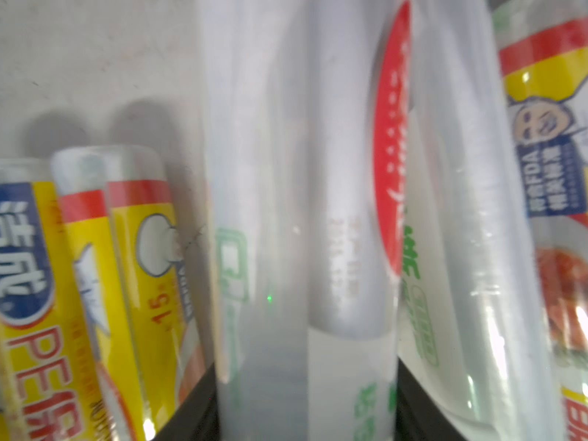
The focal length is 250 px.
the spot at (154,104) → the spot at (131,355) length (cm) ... 11.1
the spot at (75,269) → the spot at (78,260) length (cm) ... 0.5
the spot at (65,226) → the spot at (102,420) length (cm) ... 8.0
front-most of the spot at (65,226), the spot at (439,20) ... spot at (439,20)
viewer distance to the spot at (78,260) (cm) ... 10.2
